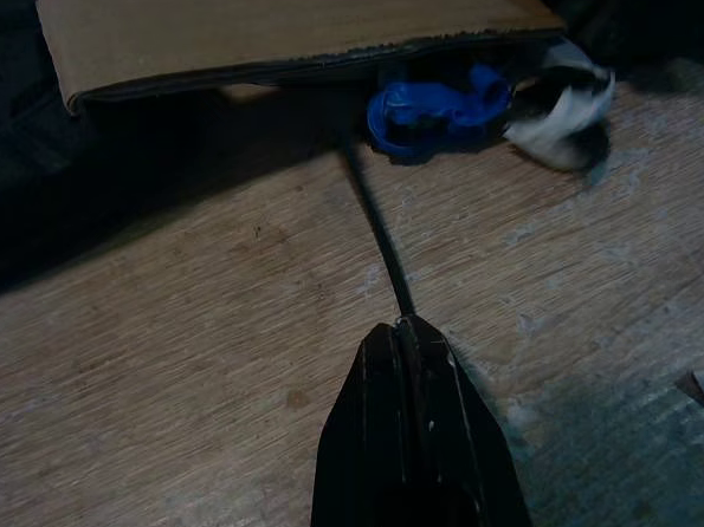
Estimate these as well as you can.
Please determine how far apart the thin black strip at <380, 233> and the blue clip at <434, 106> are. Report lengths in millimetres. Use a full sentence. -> The distance separating the thin black strip at <380, 233> and the blue clip at <434, 106> is roughly 40 mm.
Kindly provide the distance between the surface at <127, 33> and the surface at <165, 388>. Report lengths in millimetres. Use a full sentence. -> The distance separating the surface at <127, 33> and the surface at <165, 388> is roughly 91 mm.
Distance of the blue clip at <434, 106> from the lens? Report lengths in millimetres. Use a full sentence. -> In camera coordinates, the blue clip at <434, 106> has a depth of 135 mm.
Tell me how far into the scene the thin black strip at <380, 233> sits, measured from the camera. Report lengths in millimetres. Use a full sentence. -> The depth of the thin black strip at <380, 233> is 135 mm.
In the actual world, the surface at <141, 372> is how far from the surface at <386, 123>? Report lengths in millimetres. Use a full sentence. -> The direct distance between the surface at <141, 372> and the surface at <386, 123> works out to 97 mm.
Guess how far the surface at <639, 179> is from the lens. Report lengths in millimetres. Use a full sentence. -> Looking through the camera, the surface at <639, 179> is about 140 mm away.
